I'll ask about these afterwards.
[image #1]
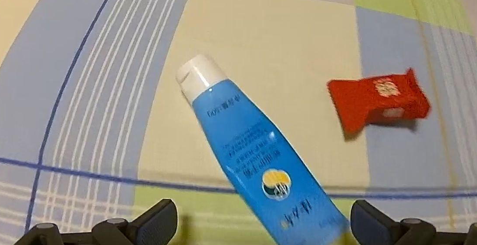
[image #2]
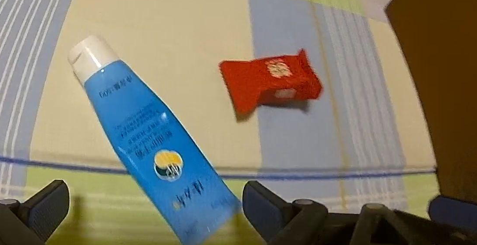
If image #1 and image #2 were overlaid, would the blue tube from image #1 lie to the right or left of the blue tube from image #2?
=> right
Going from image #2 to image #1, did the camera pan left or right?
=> left
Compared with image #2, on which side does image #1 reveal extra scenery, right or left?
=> left
